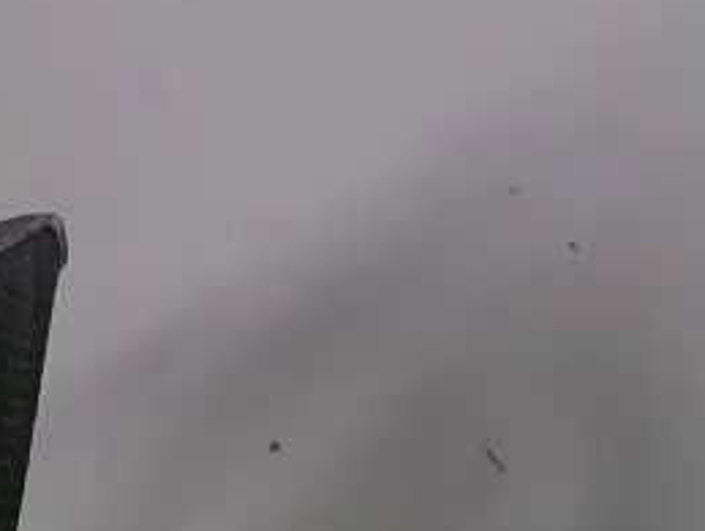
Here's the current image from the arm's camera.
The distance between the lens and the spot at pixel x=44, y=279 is 0.097 meters.
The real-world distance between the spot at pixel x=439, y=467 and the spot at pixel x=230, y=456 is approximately 0.034 meters.
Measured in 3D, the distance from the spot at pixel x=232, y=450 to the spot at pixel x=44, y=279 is 0.086 meters.
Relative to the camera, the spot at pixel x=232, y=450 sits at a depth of 0.177 meters.
